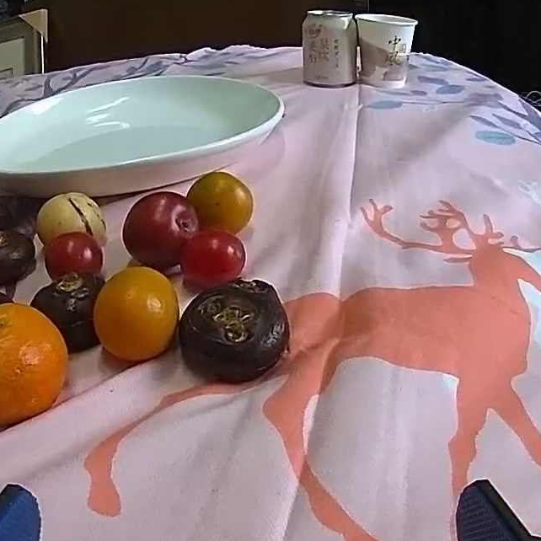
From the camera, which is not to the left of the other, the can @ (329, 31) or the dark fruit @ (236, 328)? the can
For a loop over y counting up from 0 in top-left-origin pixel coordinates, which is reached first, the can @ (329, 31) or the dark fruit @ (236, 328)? the can
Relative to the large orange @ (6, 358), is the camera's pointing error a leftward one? no
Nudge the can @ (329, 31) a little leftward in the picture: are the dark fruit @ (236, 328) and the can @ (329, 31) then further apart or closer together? closer together
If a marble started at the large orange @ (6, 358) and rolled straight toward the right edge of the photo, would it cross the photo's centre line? yes
